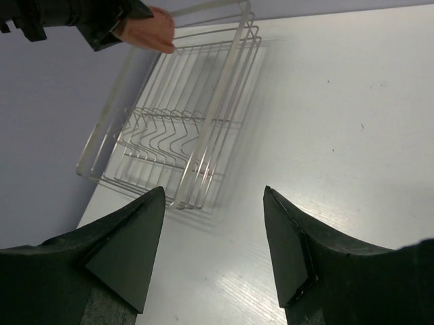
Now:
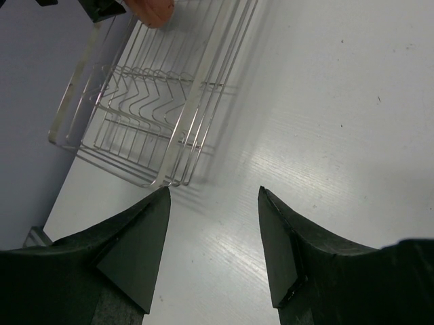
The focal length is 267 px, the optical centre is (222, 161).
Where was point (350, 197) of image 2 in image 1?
[345, 211]
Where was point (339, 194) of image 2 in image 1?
[335, 209]
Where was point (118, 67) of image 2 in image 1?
[138, 108]
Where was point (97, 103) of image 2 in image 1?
[119, 140]
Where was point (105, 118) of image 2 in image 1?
[125, 153]
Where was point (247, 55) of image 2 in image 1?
[250, 95]
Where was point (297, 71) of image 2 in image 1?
[293, 106]
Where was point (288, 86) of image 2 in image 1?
[286, 119]
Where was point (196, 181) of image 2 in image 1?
[208, 205]
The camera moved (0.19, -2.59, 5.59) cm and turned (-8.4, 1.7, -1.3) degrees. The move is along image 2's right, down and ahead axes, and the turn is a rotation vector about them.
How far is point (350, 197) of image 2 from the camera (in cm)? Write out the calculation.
Same point in image 1: (345, 211)
Lens distortion: small
Corrected for the turn = (345, 211) rotated by (8.4, -1.7, 1.3) degrees = (333, 173)
Disparity in y = 173 − 197 = -24 px
Pixels from centre = 173 − 161 = 12 px
Depth = (focal length × move down − pixels from centre × move ahead) / disparity = (267 × (-2.59) − 12 × 5.59) / (-24) = (-691.53 − 67.08) / (-24) = -758.61 / (-24) = 31.6 cm
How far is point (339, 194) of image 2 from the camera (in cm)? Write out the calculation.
Same point in image 1: (335, 209)
Lens distortion: small
Corrected for the turn = (335, 209) rotated by (8.4, -1.7, 1.3) degrees = (323, 171)
Disparity in y = 171 − 194 = -23 px
Pixels from centre = 171 − 161 = 10 px
Depth = (focal length × move down − pixels from centre × move ahead) / disparity = (267 × (-2.59) − 10 × 5.59) / (-23) = (-691.53 − 55.9) / (-23) = -747.43 / (-23) = 32.5 cm
